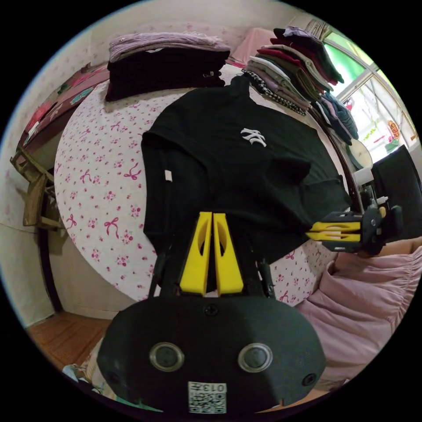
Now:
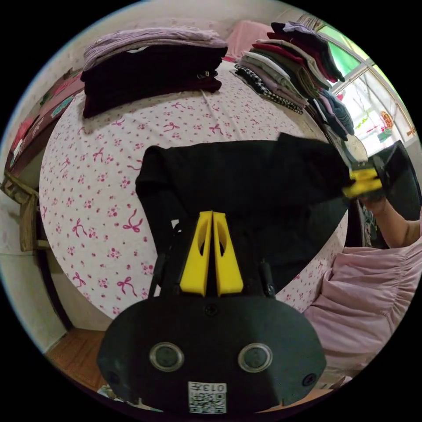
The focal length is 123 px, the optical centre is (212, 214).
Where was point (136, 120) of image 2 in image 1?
[149, 105]
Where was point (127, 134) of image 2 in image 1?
[141, 113]
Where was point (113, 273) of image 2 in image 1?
[103, 214]
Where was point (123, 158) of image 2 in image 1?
[136, 131]
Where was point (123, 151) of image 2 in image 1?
[136, 125]
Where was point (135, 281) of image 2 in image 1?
[120, 223]
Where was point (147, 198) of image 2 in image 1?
[148, 154]
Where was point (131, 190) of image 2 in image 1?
[137, 150]
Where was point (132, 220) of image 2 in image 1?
[132, 171]
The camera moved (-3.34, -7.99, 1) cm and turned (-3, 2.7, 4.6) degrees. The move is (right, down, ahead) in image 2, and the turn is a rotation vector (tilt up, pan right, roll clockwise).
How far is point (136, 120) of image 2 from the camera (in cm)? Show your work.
In image 1: (149, 105)
Lens distortion: too large to triangulate
Estimated depth ≈ 18.6 cm
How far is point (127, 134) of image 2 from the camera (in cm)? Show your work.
In image 1: (141, 113)
Lens distortion: too large to triangulate
Estimated depth ≈ 17.6 cm
